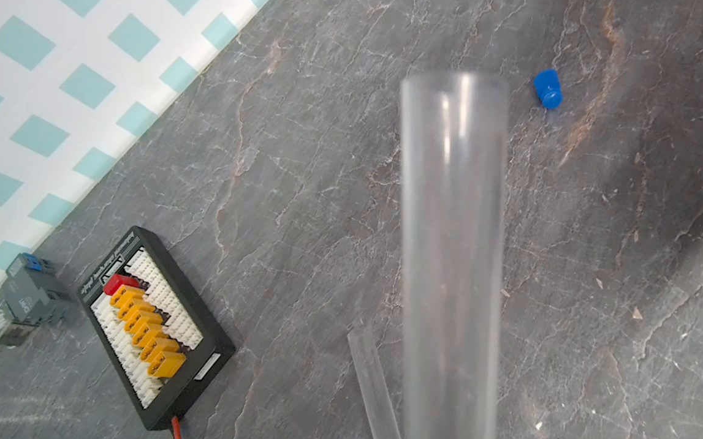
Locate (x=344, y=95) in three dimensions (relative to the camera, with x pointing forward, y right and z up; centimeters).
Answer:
(35.2, -0.2, 9.4)

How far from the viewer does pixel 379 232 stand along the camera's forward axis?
287 millimetres

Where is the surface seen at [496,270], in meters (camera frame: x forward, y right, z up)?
(0.063, 0.024, -0.008)

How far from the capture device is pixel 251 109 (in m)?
0.40

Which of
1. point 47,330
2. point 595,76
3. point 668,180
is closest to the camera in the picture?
point 668,180

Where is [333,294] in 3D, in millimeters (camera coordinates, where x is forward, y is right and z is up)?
(287, -9, -48)

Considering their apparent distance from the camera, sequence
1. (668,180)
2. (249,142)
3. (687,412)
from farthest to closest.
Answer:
(249,142), (668,180), (687,412)

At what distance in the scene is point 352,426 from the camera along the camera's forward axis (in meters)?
0.25

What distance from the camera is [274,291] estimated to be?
312 mm

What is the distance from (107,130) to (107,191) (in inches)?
2.83

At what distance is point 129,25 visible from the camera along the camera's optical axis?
0.45 metres

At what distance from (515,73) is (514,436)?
224 mm

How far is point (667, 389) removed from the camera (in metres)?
0.17

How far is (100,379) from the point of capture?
36.0 centimetres

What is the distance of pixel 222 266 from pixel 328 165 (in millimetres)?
109

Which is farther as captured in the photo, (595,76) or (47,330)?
(47,330)

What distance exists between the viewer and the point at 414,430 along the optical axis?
2.70 inches

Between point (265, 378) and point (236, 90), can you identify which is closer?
point (265, 378)

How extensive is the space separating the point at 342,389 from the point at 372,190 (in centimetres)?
12.9

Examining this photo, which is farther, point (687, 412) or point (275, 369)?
point (275, 369)

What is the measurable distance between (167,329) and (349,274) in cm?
13.5

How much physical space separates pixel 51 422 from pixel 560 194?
1.338 feet

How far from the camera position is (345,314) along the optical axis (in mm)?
277
